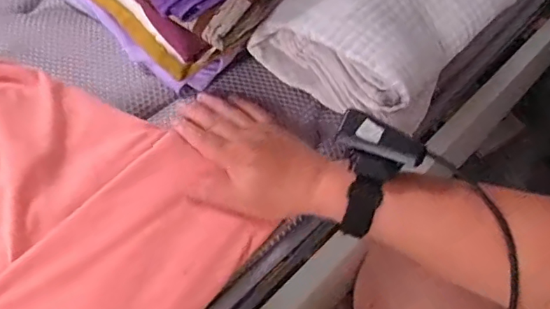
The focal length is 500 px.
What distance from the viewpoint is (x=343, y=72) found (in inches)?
18.29

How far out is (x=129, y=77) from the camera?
20.07 inches

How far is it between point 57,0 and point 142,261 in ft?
1.161

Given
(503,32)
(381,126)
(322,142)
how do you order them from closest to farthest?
(381,126)
(322,142)
(503,32)

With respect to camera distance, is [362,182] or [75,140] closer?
[362,182]

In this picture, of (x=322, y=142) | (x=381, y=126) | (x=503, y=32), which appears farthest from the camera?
(x=503, y=32)

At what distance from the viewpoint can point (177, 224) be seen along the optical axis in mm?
408

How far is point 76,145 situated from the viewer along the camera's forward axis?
446mm

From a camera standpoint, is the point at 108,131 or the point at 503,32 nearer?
the point at 108,131

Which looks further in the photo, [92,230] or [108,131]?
[108,131]

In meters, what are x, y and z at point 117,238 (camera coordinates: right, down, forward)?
(-0.118, 0.062, 0.396)

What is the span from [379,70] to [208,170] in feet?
0.553

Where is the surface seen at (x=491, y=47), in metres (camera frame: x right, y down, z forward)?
(0.239, -0.118, 0.526)

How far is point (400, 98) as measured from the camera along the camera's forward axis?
0.426 metres

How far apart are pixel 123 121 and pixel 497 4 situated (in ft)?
1.275

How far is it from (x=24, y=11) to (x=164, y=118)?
0.798ft

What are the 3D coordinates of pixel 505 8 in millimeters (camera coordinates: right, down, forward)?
(244, -155, 500)

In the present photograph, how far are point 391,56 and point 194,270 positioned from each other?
0.782 ft

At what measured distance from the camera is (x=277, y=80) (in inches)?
19.89

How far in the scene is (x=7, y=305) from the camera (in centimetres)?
36.9

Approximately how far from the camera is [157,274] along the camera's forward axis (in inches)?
15.41

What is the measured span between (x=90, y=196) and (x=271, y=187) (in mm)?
144

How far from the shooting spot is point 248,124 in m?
0.459
